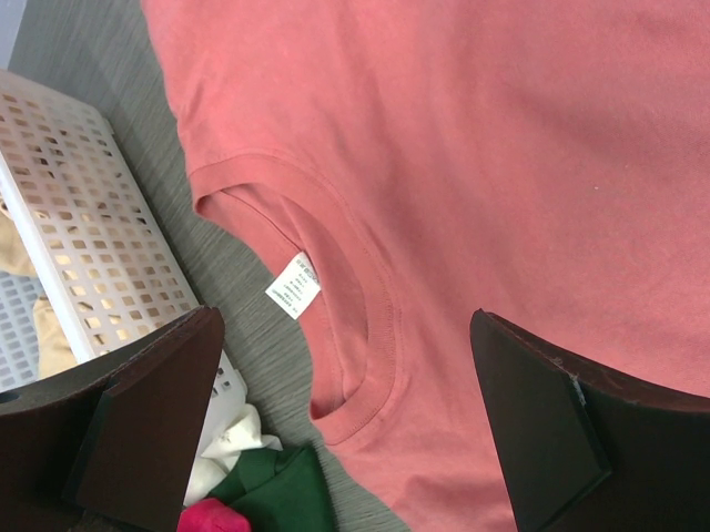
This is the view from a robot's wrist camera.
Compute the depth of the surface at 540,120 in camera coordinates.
0.182 meters or so.
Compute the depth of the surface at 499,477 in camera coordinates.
0.219 meters or so.
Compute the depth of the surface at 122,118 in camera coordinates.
0.348 meters or so.
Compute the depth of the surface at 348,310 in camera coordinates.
0.246 meters or so.
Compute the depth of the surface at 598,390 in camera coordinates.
0.079 meters or so.
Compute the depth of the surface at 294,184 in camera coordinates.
0.252 meters or so.
